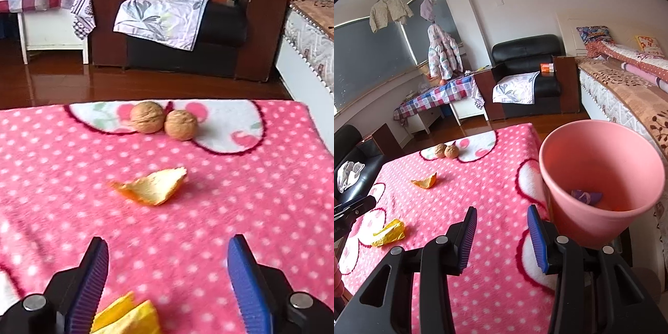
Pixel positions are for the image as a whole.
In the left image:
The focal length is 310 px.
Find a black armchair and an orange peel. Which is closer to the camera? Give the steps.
Black armchair: at (227, 22), depth ≈ 129.5 cm
Orange peel: at (150, 187), depth ≈ 28.3 cm
Depths: 28.3 < 129.5
Answer: orange peel
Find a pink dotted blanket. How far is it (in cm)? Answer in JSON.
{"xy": [12, 187], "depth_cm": 27.0}
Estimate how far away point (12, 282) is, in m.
0.204
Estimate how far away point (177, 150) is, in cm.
33.2
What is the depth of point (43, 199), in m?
0.265
